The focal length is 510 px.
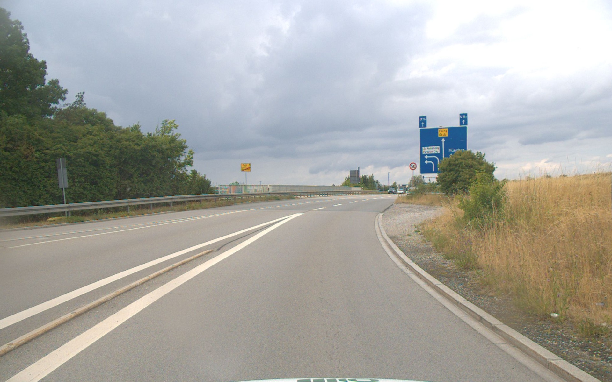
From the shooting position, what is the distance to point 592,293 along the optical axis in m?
5.39

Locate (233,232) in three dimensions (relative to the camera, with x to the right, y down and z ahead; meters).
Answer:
(-2.70, 1.47, 17.97)

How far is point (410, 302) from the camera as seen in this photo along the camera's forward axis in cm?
718

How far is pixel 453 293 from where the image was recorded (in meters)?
7.35

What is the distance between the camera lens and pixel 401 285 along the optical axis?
330 inches

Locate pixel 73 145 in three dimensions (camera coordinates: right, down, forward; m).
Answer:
(-14.00, -2.41, 30.27)

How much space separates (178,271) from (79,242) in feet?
21.2

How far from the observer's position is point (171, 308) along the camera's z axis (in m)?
6.68

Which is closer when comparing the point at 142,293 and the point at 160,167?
the point at 142,293

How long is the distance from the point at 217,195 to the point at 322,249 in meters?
32.3

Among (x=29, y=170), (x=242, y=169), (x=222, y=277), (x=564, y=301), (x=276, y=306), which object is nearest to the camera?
(x=564, y=301)

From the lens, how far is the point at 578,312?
5.70 m

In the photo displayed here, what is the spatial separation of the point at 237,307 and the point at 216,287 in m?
1.44

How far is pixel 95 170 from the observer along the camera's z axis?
30565 millimetres

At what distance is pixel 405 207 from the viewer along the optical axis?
31611 millimetres

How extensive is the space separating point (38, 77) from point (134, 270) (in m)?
28.3

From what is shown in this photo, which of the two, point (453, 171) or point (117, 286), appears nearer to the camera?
point (117, 286)

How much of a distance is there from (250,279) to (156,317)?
270 centimetres

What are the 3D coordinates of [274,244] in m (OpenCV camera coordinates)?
(-1.01, 1.49, 14.16)

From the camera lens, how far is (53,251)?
12636 millimetres

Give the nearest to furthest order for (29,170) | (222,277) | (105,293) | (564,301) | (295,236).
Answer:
(564,301)
(105,293)
(222,277)
(295,236)
(29,170)

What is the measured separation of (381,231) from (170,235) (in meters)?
7.16
